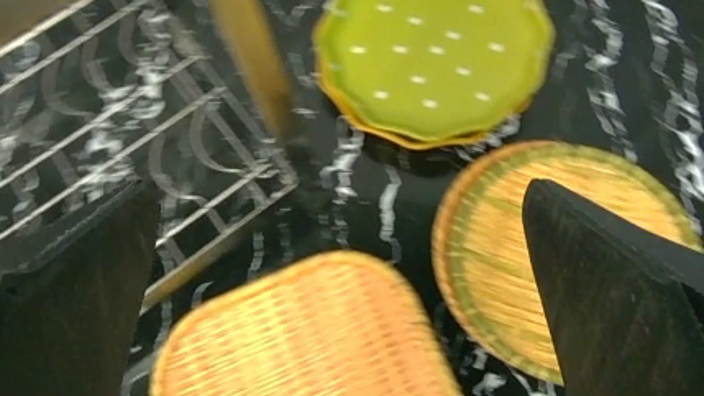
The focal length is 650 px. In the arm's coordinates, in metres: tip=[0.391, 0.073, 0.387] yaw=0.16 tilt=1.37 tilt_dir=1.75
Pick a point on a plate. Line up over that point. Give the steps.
Plate: at (432, 40)
Spot straight below the gripper: (389, 373)
Error right in the picture ~ 0.048 m
Error up in the picture ~ 0.272 m
Picture right, in the arm's axes = (cos(yaw), sin(yaw)) = (cos(0.16), sin(0.16)) = (0.987, 0.159)
Picture up, in the arm's axes = (-sin(yaw), cos(yaw)) = (-0.159, 0.987)
Move = error right * picture right + error up * picture up = 0.048 * (0.987, 0.159) + 0.272 * (-0.159, 0.987) = (0.004, 0.276) m
New position = tip + move = (0.391, 0.073) + (0.004, 0.276) = (0.395, 0.349) m
Distance to move = sqrt(0.004**2 + 0.276**2) = 0.276 m
Lined up before the move (within 0.02 m)? 0.276 >= 0.02, so no
